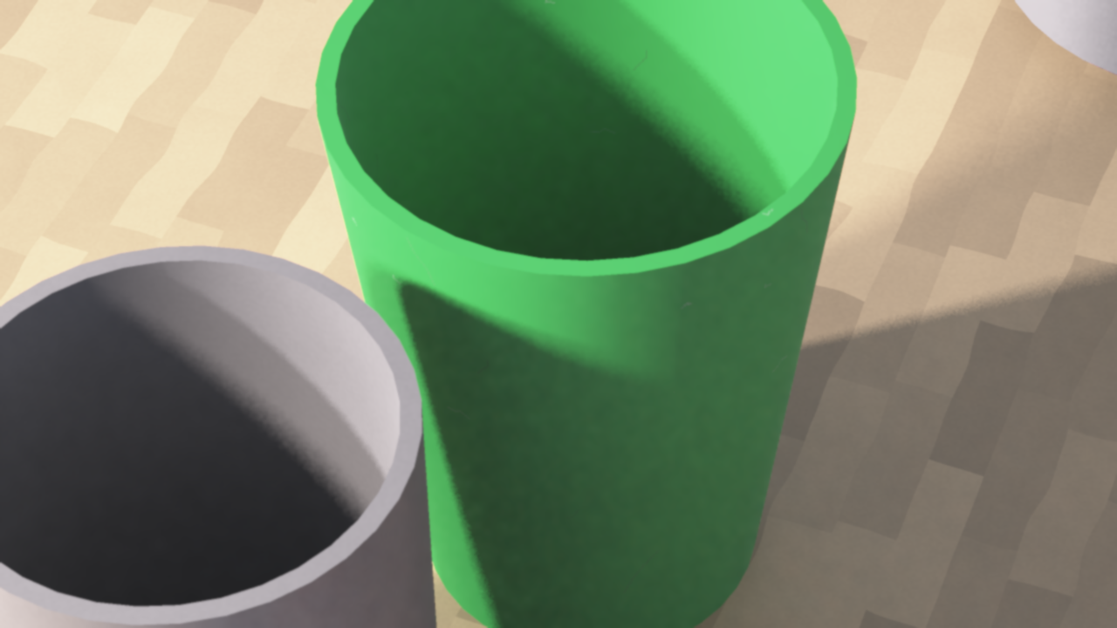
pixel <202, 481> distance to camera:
0.51m
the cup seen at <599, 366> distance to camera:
0.49m
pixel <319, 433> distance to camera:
0.49m
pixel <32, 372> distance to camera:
0.48m
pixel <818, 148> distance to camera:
0.51m
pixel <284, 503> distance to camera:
0.51m
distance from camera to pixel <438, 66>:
0.53m
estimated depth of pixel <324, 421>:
0.49m
